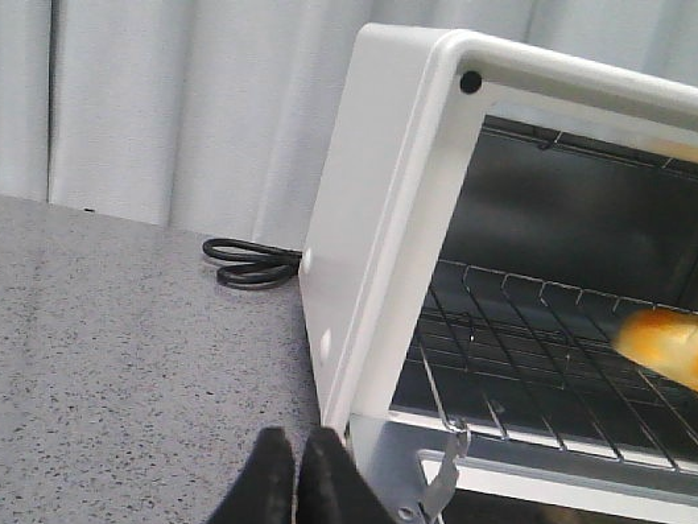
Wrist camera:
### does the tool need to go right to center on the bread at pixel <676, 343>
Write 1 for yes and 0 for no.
1

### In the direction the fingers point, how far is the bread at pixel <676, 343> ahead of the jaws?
approx. 7 in

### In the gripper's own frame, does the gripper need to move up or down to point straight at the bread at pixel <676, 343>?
down

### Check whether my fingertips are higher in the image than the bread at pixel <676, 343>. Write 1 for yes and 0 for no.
0

